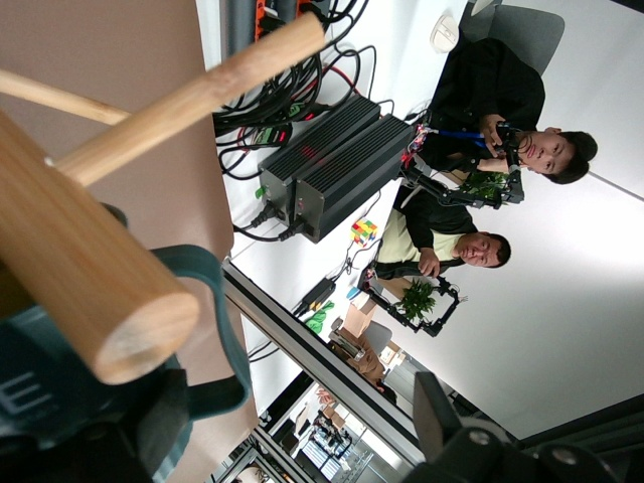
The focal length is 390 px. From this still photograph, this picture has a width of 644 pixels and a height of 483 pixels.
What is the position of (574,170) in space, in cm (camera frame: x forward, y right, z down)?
(152.2, 98.0, -29.6)

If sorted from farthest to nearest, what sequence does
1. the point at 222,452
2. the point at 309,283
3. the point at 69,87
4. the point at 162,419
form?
1. the point at 222,452
2. the point at 309,283
3. the point at 69,87
4. the point at 162,419

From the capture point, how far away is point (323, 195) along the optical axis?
566mm

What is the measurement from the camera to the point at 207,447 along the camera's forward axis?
4.171ft

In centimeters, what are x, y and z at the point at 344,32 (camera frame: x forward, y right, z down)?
(57.2, 2.9, -31.5)

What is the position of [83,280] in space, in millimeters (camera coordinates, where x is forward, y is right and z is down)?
(83, -52, 7)

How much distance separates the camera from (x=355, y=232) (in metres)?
1.16

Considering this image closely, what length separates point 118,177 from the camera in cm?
40.3

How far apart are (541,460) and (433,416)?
32 mm

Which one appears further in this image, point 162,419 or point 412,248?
point 412,248

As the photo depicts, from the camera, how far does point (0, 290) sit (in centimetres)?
9.8

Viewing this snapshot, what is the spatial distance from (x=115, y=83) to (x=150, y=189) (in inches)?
5.16

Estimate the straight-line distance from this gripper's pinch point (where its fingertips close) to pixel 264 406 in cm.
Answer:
157.7

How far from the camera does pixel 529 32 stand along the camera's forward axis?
157.9 centimetres

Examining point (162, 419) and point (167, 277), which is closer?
point (167, 277)

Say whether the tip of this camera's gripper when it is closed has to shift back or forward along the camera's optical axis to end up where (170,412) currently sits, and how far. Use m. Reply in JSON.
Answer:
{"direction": "back", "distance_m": 0.030}

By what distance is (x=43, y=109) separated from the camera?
311 millimetres

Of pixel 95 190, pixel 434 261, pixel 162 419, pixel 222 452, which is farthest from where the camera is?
pixel 434 261

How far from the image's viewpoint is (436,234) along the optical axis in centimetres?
208.1

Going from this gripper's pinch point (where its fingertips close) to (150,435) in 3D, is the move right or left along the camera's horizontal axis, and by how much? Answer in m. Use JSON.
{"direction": "left", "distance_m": 0.044}

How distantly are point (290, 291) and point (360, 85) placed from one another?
1.863 ft

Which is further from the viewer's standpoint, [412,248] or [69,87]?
[412,248]

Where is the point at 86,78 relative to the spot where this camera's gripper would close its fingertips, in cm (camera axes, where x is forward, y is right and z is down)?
(15.8, -18.9, -20.1)

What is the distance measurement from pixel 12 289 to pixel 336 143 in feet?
1.87

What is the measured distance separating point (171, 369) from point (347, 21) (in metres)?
0.57

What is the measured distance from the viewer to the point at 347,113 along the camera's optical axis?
0.67m

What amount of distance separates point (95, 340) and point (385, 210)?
4.248ft
